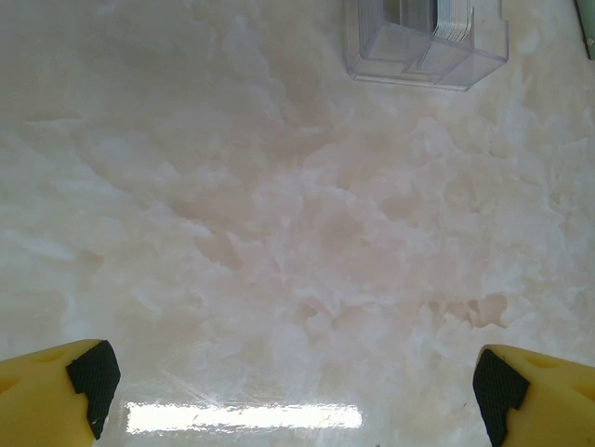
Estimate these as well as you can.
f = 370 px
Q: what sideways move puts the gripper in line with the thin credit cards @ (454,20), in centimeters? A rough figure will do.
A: 7 right
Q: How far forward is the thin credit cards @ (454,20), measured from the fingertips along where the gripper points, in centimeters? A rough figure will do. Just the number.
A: 13
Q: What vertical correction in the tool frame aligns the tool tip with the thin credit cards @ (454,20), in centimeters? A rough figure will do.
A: 8 up
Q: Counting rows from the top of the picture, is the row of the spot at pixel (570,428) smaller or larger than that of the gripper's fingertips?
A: larger
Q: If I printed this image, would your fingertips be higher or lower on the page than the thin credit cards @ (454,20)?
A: lower
